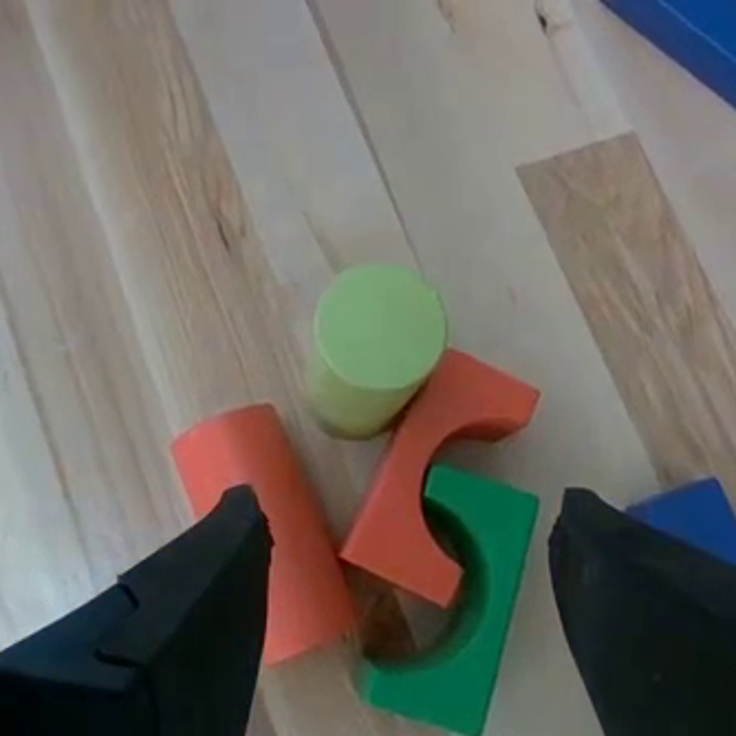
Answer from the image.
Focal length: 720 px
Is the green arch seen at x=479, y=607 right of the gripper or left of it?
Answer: right
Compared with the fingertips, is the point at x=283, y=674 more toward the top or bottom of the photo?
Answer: bottom
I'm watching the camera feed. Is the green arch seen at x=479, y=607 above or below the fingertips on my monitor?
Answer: below
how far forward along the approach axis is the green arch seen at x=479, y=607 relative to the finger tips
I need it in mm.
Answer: 52 mm
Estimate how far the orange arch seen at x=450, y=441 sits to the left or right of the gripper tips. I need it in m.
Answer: right: 0.019 m
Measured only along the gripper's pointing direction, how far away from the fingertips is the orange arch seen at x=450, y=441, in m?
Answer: 0.079 m
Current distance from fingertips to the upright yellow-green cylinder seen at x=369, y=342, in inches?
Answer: 2.2 in
